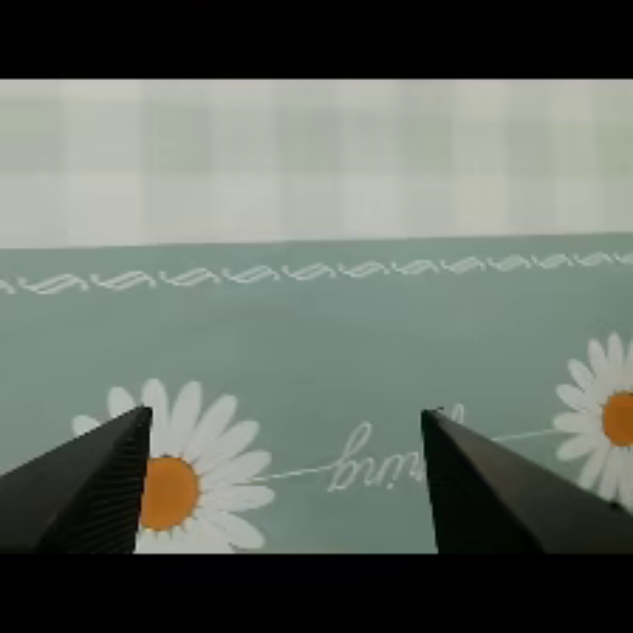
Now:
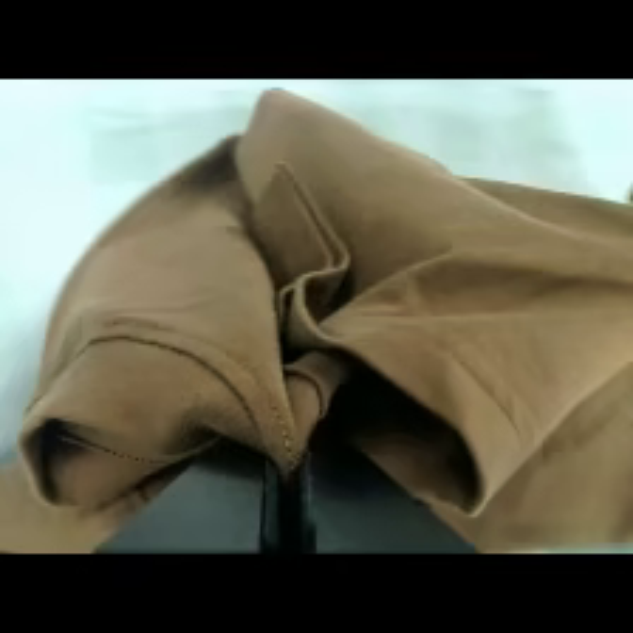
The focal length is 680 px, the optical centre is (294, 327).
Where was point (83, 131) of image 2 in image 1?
out of view
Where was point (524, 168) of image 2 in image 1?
out of view
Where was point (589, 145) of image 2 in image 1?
out of view
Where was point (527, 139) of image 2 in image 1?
out of view
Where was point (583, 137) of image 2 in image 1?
out of view
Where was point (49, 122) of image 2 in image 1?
out of view
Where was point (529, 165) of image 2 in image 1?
out of view
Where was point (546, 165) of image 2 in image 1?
out of view
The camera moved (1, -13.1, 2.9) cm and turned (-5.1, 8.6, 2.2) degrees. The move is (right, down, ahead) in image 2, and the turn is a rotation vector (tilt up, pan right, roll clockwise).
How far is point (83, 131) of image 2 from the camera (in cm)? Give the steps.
Same point in image 1: out of view, so can't triangulate
Depth by eye ≈ 33.6 cm
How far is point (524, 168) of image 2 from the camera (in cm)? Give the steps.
Same point in image 1: out of view, so can't triangulate
Depth by eye ≈ 48.1 cm
